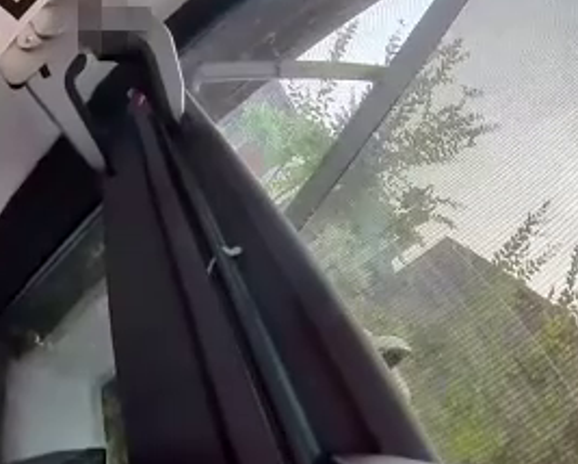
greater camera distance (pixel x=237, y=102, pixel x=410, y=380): pixel x=237, y=102
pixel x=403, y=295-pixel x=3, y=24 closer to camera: pixel x=3, y=24
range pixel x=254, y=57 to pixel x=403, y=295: 16 inches
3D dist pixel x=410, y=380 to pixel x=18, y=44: 22 inches
